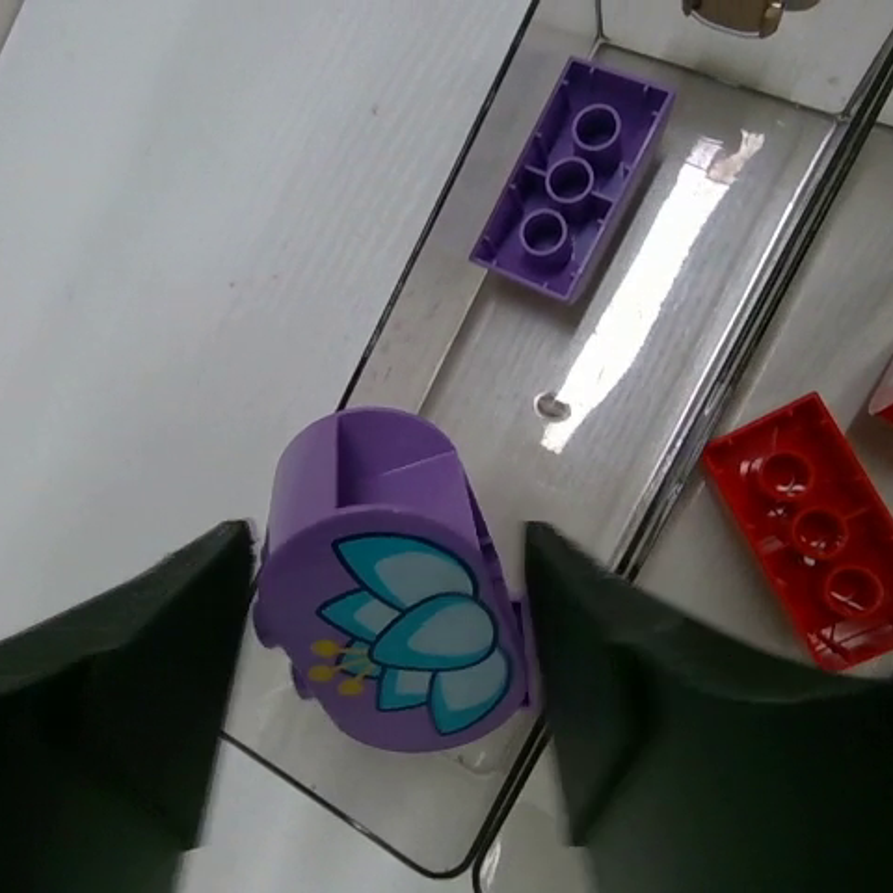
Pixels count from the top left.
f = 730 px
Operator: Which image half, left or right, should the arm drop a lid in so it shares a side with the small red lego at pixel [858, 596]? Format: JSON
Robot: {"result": "right"}
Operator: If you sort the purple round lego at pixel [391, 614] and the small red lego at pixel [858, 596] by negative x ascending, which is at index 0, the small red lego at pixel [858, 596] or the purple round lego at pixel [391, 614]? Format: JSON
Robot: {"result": "the small red lego"}
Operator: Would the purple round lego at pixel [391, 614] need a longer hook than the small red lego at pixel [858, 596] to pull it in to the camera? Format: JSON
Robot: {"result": "no"}
